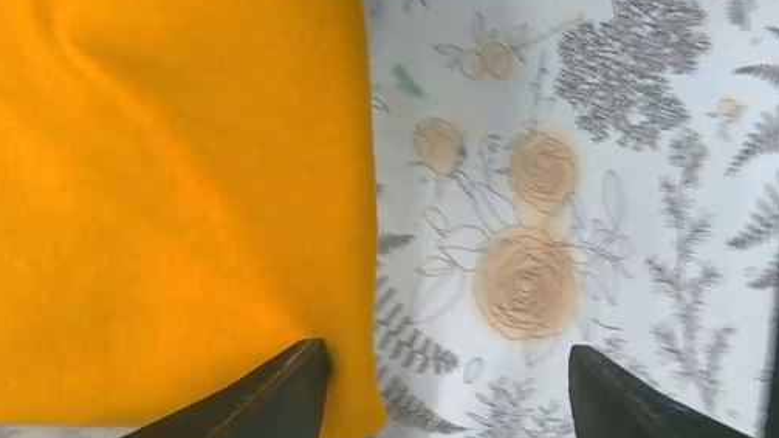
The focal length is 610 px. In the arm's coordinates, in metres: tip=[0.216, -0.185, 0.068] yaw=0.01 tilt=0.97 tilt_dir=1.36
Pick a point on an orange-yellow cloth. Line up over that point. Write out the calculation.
Orange-yellow cloth: pixel (172, 228)
Going straight down, the gripper lands at: (396, 347)
Error right in the image ≈ -0.066 m
Error up in the image ≈ 0.033 m
Image right, in the arm's axes = (cos(yaw), sin(yaw)) = (cos(0.01), sin(0.01)) = (1.000, 0.010)
Image up, in the arm's axes = (-sin(yaw), cos(yaw)) = (-0.010, 1.000)
Move = error right × image right + error up × image up = -0.066 × (1.000, 0.010) + 0.033 × (-0.010, 1.000) = (-0.066, 0.032) m
Goal = tip + move = (0.216, -0.185) + (-0.066, 0.032) = (0.150, -0.153) m
Length of the move = √((-0.066)² + 0.032²) = 0.073 m
Lined up to begin with (within 0.02 m)? 0.073 ≥ 0.02, so no
